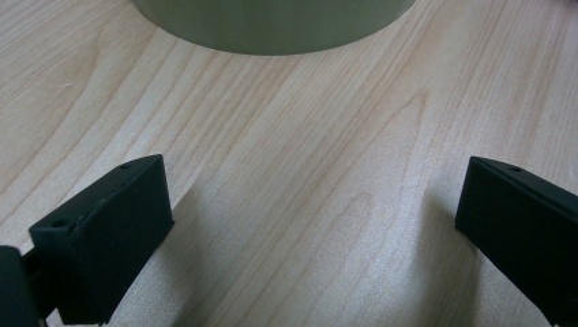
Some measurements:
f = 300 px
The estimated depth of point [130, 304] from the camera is 8.5 centimeters.
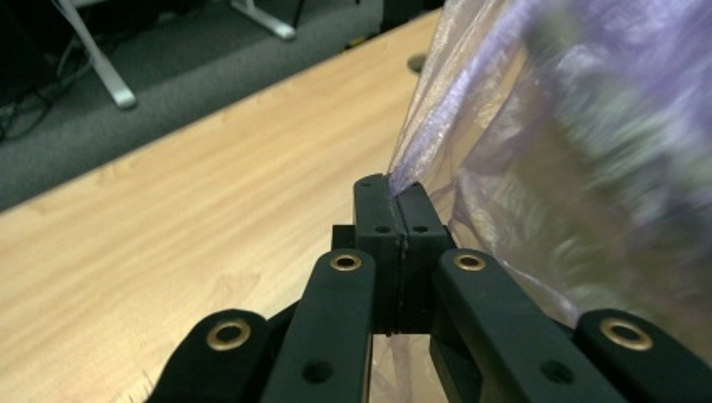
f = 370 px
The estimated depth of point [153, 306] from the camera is 24.2 centimeters.
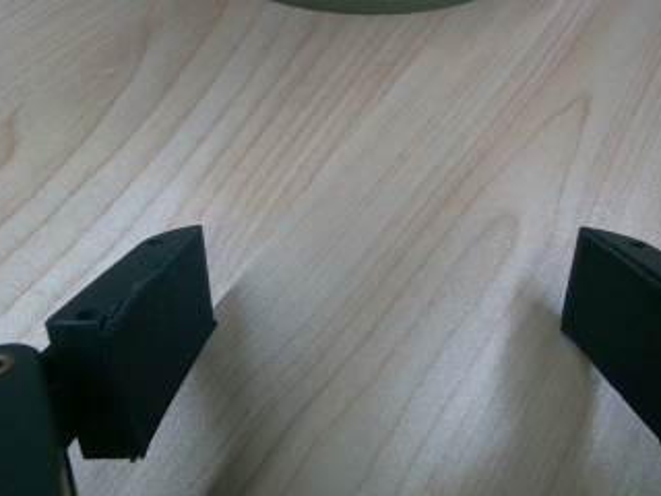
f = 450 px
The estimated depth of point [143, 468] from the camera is 9.0 centimeters.
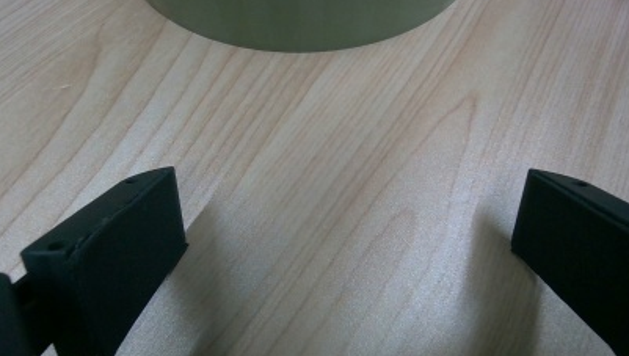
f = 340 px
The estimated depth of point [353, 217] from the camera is 9.8 centimeters.
